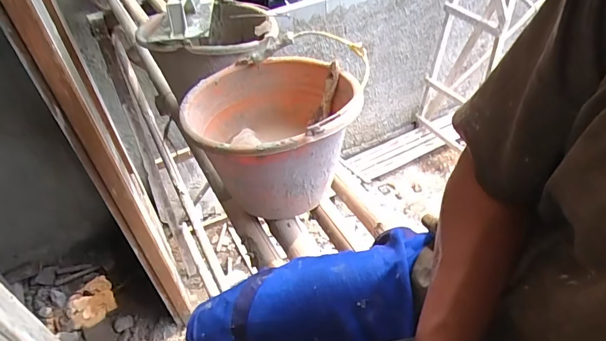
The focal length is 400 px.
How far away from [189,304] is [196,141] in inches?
82.35

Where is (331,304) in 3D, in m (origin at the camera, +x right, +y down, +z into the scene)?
(0.033, 0.150, 0.455)

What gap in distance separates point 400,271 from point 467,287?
129 mm

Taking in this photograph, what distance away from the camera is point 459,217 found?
34.5 centimetres

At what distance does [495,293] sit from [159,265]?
198.4 cm

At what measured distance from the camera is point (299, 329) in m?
0.460

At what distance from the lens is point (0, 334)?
30.1 centimetres

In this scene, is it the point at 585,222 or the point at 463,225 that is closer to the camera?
the point at 585,222

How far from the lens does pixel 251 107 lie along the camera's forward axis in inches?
29.34

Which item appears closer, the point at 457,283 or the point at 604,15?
the point at 604,15

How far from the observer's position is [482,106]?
1.059ft

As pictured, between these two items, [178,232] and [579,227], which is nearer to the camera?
[579,227]

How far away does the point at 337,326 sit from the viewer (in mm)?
451

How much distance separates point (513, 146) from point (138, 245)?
1.879 m

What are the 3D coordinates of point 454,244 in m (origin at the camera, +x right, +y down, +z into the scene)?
(0.125, 0.061, 0.333)

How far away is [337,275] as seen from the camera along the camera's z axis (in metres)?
0.467

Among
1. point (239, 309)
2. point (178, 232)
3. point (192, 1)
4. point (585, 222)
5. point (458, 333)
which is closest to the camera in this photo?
point (585, 222)

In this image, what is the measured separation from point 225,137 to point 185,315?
6.021 feet

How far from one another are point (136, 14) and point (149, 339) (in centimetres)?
175.8

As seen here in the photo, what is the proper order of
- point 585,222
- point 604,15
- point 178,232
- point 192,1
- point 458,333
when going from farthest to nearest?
point 178,232 → point 192,1 → point 458,333 → point 585,222 → point 604,15

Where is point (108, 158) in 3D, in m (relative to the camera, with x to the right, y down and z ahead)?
(-0.791, -0.050, 1.644)

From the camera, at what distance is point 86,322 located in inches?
96.25

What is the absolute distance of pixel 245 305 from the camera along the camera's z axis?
494mm
